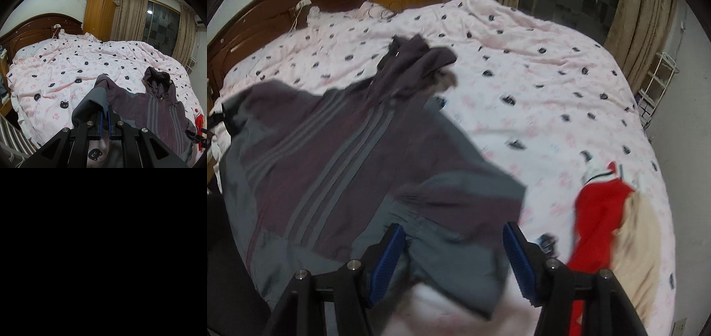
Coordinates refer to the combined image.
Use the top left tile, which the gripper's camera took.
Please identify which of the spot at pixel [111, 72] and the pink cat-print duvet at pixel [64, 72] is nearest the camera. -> the pink cat-print duvet at pixel [64, 72]
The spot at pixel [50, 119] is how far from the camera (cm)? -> 16.4 cm
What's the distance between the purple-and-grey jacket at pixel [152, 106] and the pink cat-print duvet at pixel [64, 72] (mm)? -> 429 mm
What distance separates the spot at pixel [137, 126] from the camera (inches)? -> 6.9 in
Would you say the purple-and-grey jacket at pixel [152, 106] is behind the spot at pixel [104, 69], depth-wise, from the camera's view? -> no
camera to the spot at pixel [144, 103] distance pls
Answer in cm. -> 24.3 cm
